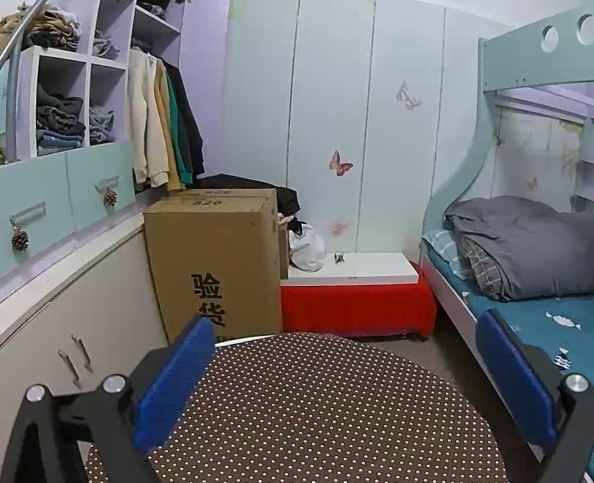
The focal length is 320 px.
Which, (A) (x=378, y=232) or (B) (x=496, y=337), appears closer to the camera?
(B) (x=496, y=337)

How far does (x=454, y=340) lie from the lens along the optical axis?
1.57m

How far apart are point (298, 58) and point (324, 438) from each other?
64.30 inches

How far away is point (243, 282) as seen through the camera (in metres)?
1.12

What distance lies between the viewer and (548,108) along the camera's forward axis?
1.38 metres

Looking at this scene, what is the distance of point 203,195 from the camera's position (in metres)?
1.23

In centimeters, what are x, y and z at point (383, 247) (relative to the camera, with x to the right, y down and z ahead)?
(49.5, 3.5, 180.9)

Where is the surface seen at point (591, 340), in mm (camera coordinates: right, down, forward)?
(1083, 405, 790)

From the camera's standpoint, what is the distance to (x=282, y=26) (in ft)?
4.65

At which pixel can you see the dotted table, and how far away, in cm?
(299, 440), 38.3 cm

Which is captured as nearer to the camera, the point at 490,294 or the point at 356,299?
the point at 490,294

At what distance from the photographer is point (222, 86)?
150.8cm

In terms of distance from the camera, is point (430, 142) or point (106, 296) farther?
point (430, 142)

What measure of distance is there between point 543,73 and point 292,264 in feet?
4.86

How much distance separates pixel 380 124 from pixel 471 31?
805mm

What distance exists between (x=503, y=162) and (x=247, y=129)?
1481 millimetres

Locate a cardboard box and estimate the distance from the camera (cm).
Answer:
(215, 261), 108.5 cm

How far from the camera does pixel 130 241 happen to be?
1.00m

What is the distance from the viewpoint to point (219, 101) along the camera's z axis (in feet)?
4.99
